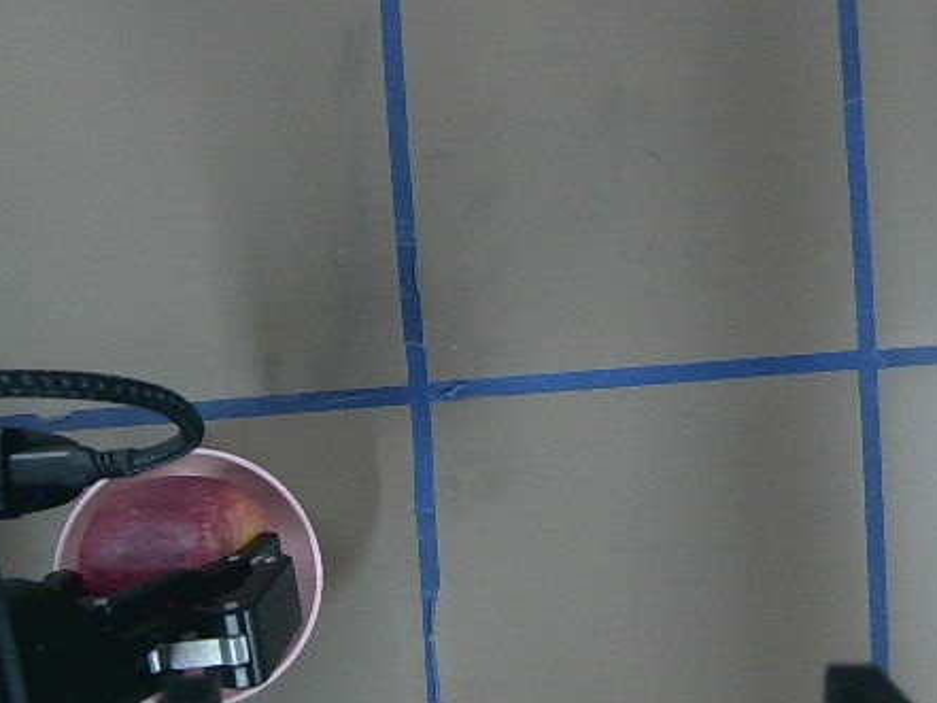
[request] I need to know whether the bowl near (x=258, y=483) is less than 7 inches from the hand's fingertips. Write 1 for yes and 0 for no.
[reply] 0
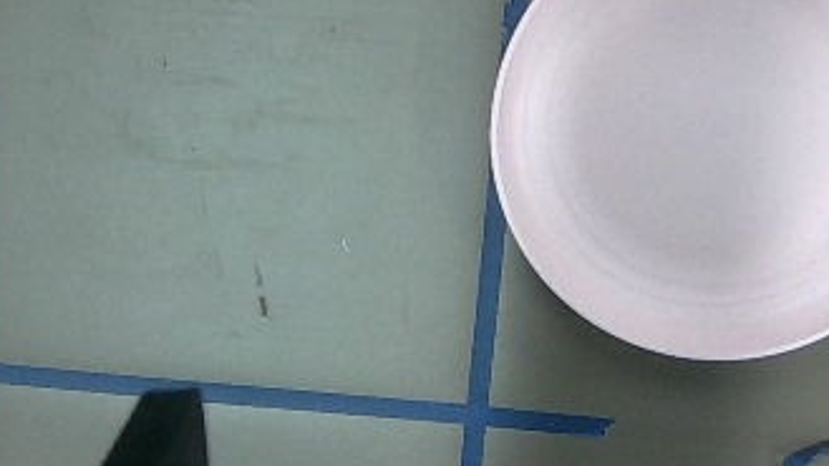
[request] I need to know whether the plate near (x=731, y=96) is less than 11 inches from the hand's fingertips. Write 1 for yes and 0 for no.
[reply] 0
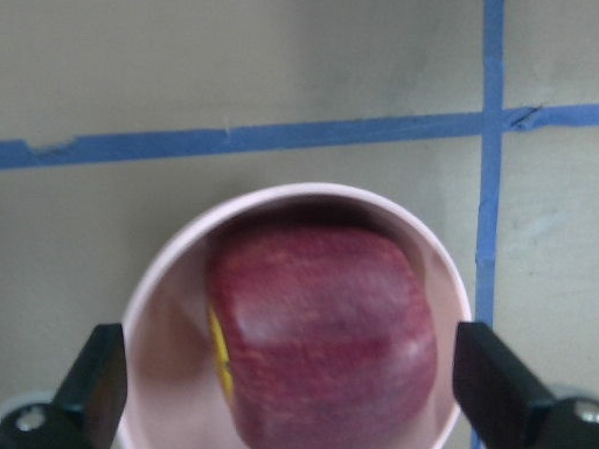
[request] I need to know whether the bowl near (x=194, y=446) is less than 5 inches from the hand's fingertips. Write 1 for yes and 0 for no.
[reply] 1
